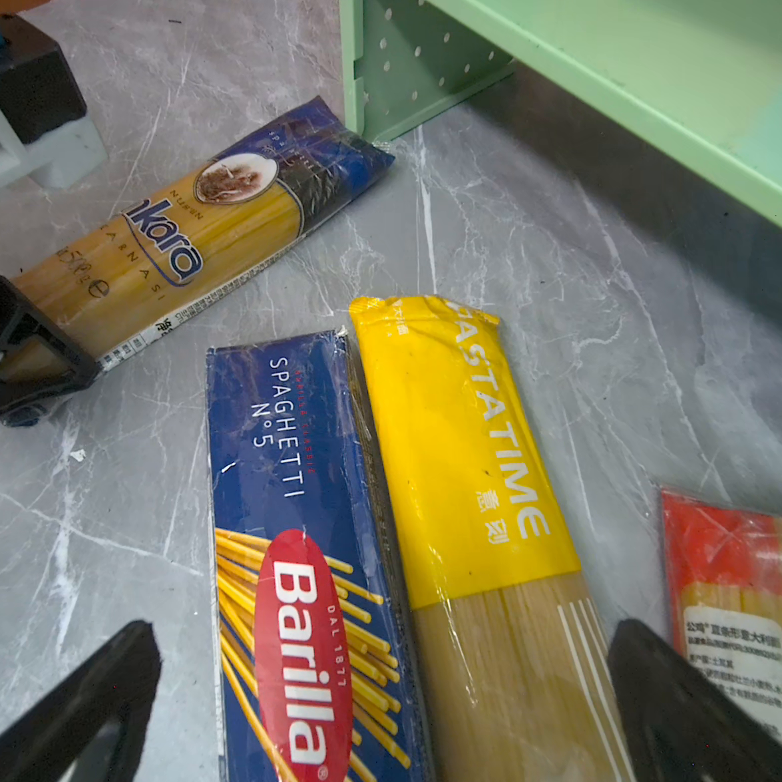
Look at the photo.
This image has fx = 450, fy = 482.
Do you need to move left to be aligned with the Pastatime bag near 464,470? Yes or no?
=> no
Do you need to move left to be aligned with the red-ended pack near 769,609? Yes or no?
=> no
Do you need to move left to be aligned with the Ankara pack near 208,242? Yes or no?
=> yes
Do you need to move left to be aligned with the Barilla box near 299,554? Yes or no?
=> yes
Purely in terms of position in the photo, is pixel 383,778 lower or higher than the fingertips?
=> lower
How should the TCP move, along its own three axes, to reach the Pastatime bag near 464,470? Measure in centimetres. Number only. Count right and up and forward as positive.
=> [3.7, -3.7, 10.5]
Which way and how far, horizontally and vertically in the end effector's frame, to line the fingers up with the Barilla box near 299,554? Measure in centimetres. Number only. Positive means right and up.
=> [-3.4, -4.8]
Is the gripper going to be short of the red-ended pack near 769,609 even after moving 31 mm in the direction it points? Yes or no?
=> yes
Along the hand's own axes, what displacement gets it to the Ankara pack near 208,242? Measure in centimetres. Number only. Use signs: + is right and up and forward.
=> [-10.1, 3.9, 20.7]
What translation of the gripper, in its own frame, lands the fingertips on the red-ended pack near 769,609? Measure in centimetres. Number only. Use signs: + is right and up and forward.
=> [15.9, -7.3, 6.3]
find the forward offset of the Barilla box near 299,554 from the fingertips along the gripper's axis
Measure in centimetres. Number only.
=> 6.9
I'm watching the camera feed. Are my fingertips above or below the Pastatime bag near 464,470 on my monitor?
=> below
